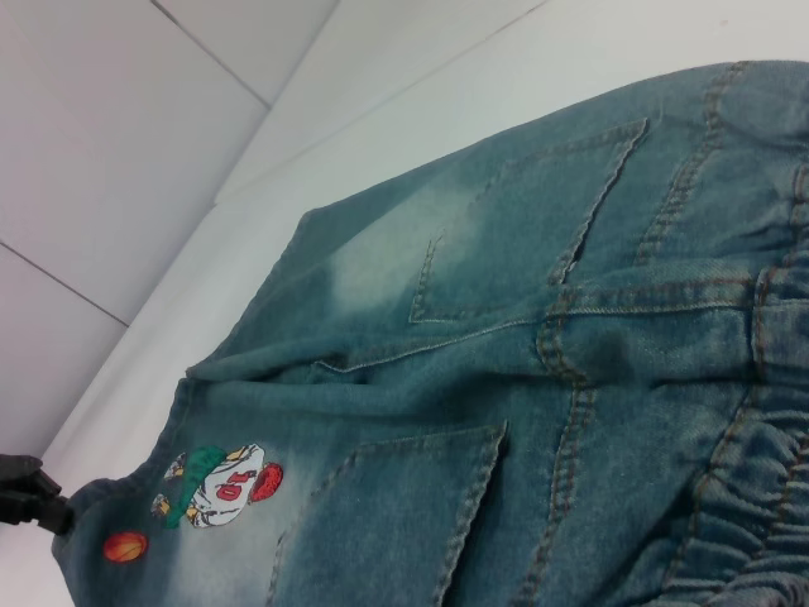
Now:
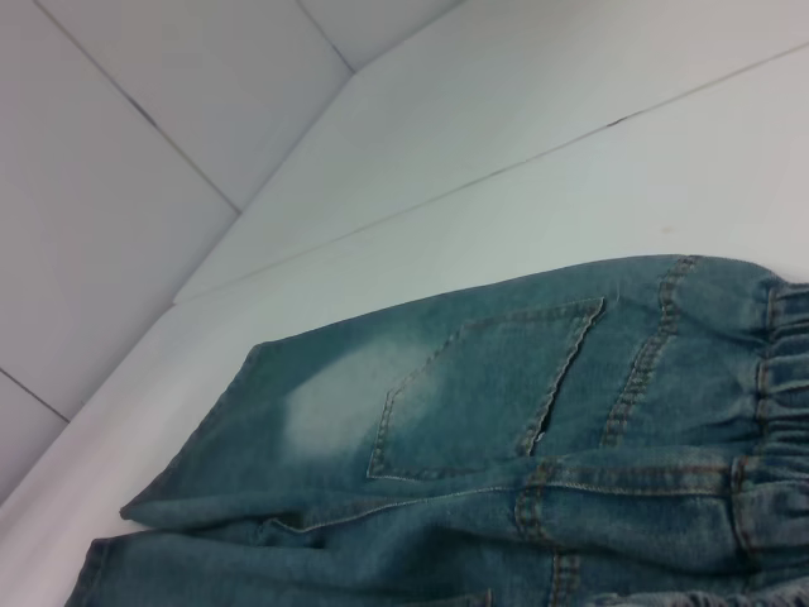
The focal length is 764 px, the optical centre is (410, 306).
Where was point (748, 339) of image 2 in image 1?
[792, 144]
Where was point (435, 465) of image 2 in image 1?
[473, 303]
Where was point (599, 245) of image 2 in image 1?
[645, 69]
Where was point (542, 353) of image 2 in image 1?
[581, 184]
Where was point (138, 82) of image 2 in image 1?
out of view
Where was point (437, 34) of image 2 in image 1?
out of view
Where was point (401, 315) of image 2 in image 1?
[442, 167]
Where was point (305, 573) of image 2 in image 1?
[351, 408]
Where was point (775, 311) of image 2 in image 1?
out of view
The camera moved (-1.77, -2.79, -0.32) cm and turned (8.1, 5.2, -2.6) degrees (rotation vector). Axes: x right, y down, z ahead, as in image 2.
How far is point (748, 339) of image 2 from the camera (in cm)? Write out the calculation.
In image 1: (792, 144)
Lens distortion: small
Corrected for the turn = (792, 144) rotated by (-8.1, -5.2, 2.6) degrees = (707, 273)
Parallax in y = 273 - 339 = -66 px
Pixels from centre = 273 - 306 = -33 px
Depth = (focal length · move down - pixels from centre · move ahead) / parallax = (764 · (-2.79) - (-33) · (-0.32)) / (-66) = (-2131.56 - 10.56) / (-66) = -2142.12 / (-66) = 32.5 cm
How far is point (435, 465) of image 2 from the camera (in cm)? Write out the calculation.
In image 1: (473, 303)
Lens distortion: small
Corrected for the turn = (473, 303) rotated by (-8.1, -5.2, 2.6) degrees = (401, 413)
Parallax in y = 413 - 465 = -52 px
Pixels from centre = 413 - 306 = 107 px
Depth = (focal length · move down - pixels from centre · move ahead) / parallax = (764 · (-2.79) - 107 · (-0.32)) / (-52) = (-2131.56 - (-34.24)) / (-52) = -2097.32 / (-52) = 40.3 cm
